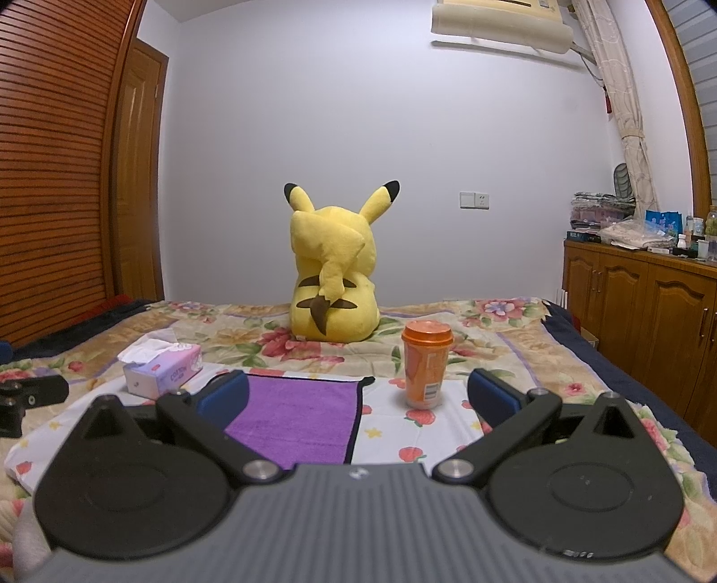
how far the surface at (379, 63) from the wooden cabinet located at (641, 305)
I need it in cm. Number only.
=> 186.7
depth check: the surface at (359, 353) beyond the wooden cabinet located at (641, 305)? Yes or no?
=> No.
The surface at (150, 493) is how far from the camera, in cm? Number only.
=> 4.2
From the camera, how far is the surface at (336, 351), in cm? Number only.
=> 81.5
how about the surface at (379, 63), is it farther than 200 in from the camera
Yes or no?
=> No.
